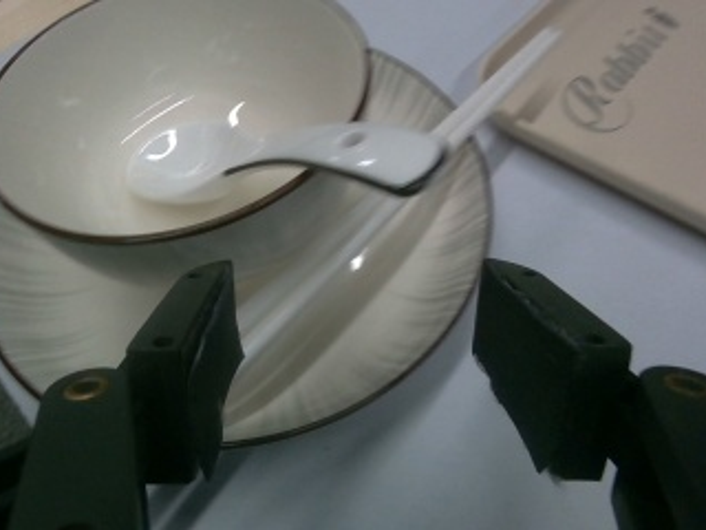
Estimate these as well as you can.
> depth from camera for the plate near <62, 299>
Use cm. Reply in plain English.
The estimated depth of the plate near <62, 299> from the camera is 17.1 cm.
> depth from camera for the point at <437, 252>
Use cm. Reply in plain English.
The estimated depth of the point at <437, 252> from the camera is 17.5 cm.
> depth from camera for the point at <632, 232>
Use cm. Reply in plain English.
The estimated depth of the point at <632, 232> from the camera is 20.0 cm.
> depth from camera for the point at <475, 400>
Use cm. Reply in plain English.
The estimated depth of the point at <475, 400> from the camera is 16.6 cm.
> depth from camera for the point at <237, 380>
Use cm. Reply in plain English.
The estimated depth of the point at <237, 380> from the camera is 16.0 cm.
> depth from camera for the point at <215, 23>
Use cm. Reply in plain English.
The estimated depth of the point at <215, 23> from the camera is 17.2 cm.
